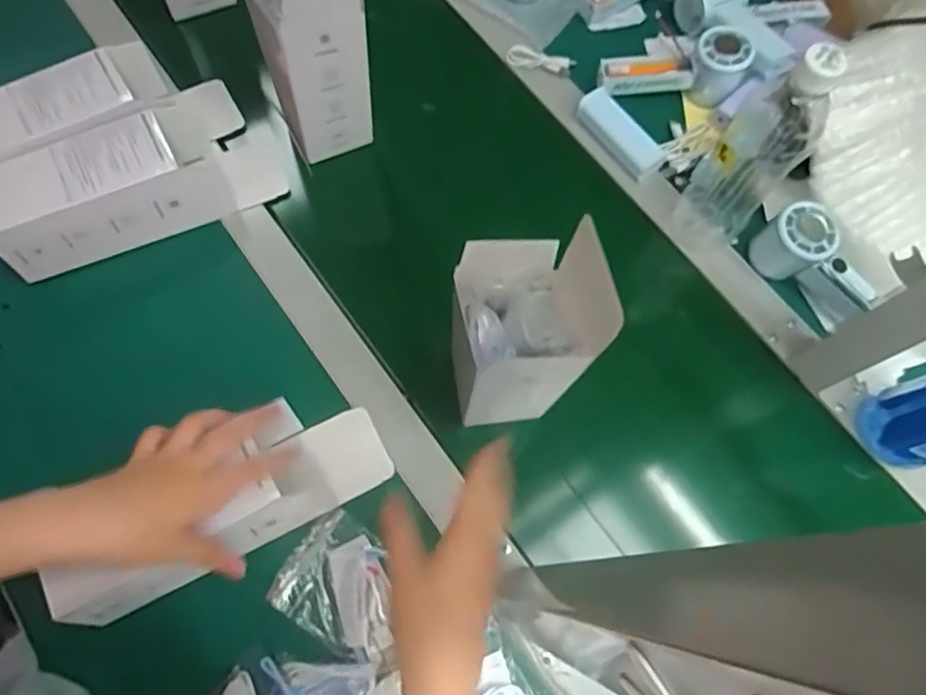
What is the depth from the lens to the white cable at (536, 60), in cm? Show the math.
Edge pixels: (505, 54), (572, 66)
Actual span parallel to the image plane ~ 7.4 cm
Span in pixels = sqrt((572 - 505)**2 + (66 - 54)**2) = 68 px
Focal length ~ 630 px
Depth = focal length * actual span / span in pixels = 630 * 7.4 / 68 = 68.6 cm
